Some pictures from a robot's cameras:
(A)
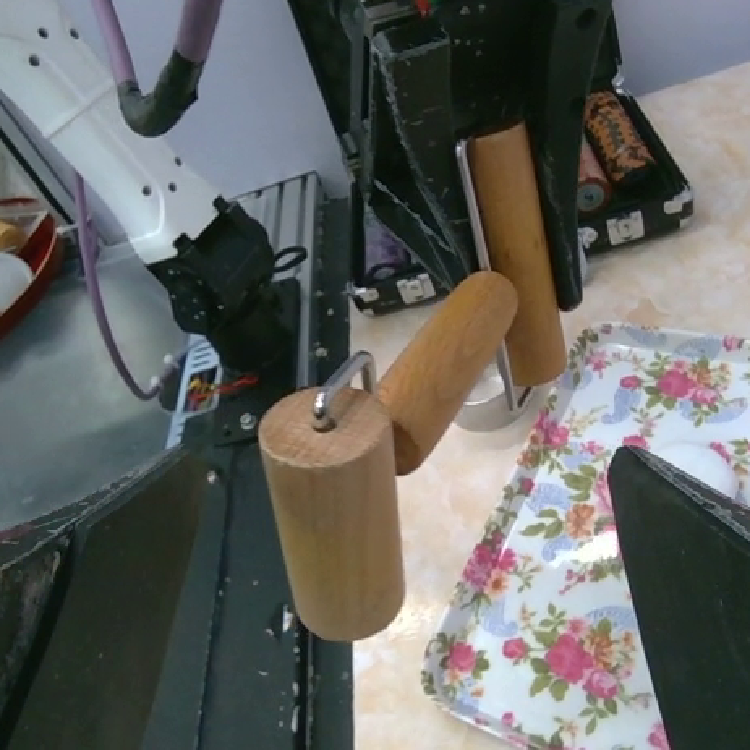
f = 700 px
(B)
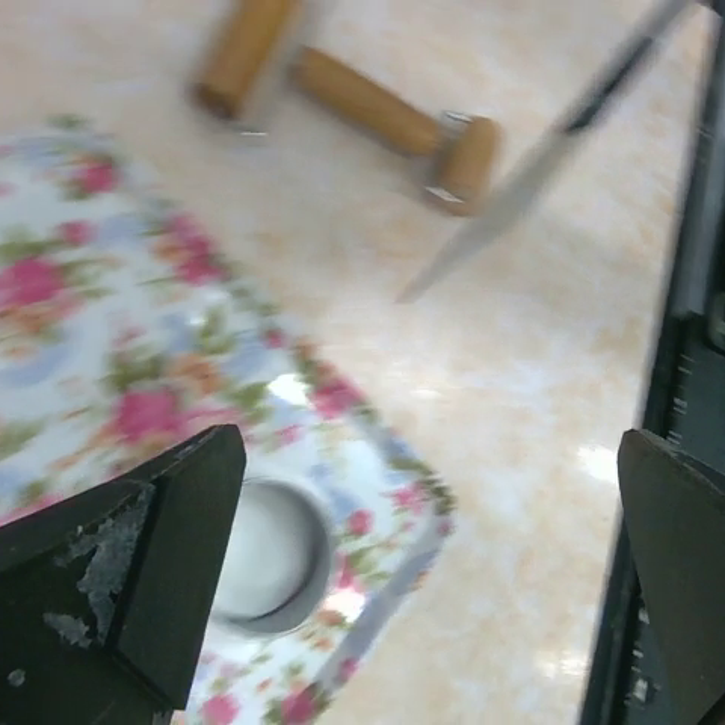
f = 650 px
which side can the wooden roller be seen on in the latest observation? Left
